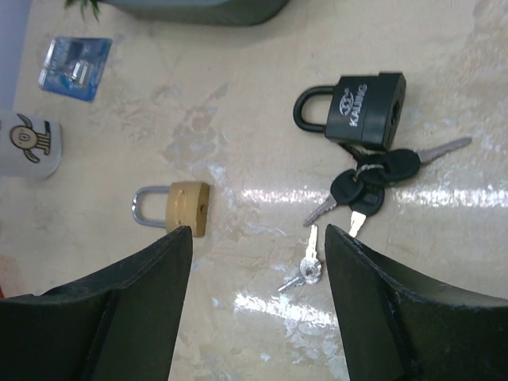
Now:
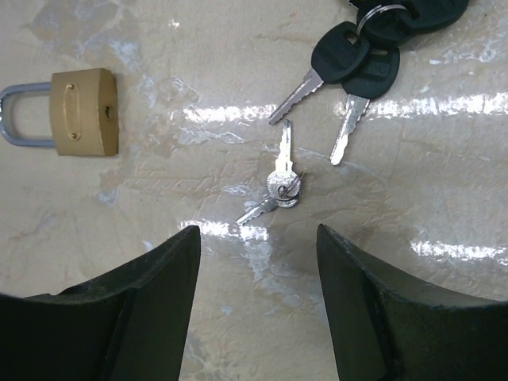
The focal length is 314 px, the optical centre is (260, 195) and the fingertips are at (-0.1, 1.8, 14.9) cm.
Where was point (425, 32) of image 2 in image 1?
[396, 180]
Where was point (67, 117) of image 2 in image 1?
[176, 210]
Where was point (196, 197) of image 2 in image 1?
[252, 270]
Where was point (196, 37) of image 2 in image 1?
[261, 168]
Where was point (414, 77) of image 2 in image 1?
[395, 204]
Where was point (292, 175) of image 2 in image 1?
[316, 260]
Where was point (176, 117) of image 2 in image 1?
[244, 215]
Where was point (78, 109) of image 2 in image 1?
[184, 206]
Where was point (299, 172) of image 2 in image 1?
[321, 260]
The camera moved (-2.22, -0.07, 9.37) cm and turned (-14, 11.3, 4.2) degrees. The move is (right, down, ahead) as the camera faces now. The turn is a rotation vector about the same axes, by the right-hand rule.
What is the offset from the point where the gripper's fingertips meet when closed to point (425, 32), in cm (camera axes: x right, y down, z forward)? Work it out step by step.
Same point in image 1: (396, 180)
Lens distortion: small
Without the rotation = (396, 180) rotated by (14, -11.3, -4.2) degrees = (327, 96)
Shift in x = 327 - 425 = -98 px
Pixels from centre = 327 - 260 = 67 px
Depth = (focal length * move right - pixels from centre * move ahead) / shift = (314 * (-2.22) - 67 * 9.37) / (-98) = (-697.08 - 627.79) / (-98) = -1324.87 / (-98) = 13.5 cm
Right of the camera = (x - centre x) * depth / focal length = (425 - 260) * 13.5 / 314 = 7.1 cm
Down from the camera = (y - centre y) * depth / focal length = (32 - 195) * 13.5 / 314 = -7.0 cm
Offset = (right, down, depth) - fingertips = (7.1, -7.0, 13.5) - (-0.1, 1.8, 14.9) = (7.2, -8.8, -1.4) cm
Is that point where the fingertips would close? no
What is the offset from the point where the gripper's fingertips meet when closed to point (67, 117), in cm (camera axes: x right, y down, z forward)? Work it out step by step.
Same point in image 1: (176, 210)
Lens distortion: small, but the point shifts too little to triangulate reliably
Estimated depth ~ 20.7 cm
Right of the camera ~ -12.9 cm
Down from the camera ~ -5.2 cm
Offset = (right, down, depth) - fingertips = (-12.9, -5.2, 20.7) - (-0.1, 1.8, 14.9) = (-12.8, -7.0, 5.8) cm
Is that point where the fingertips would close? no
